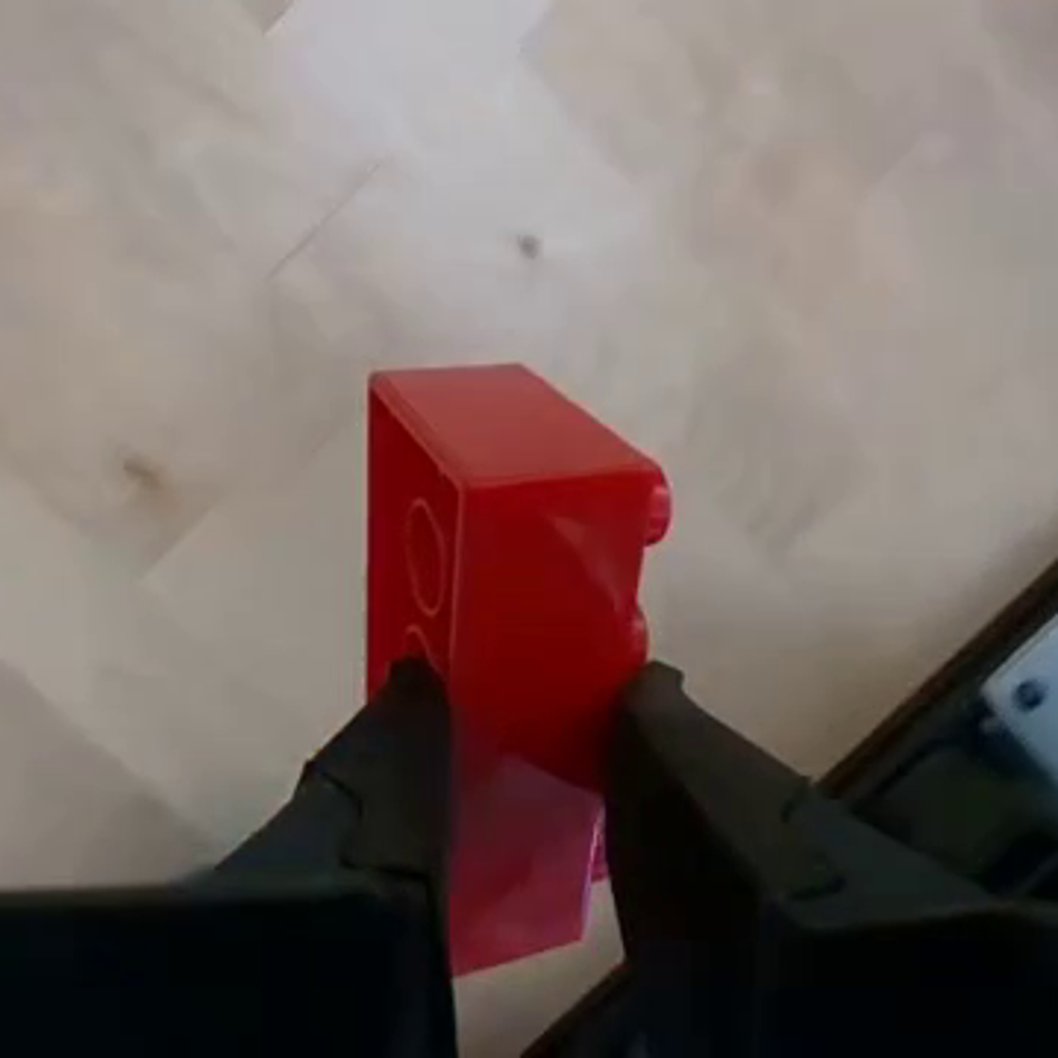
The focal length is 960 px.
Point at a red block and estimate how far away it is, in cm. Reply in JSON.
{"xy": [518, 501], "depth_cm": 8.9}
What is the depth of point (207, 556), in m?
0.284
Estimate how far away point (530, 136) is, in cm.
26.9
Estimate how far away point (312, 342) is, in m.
0.275
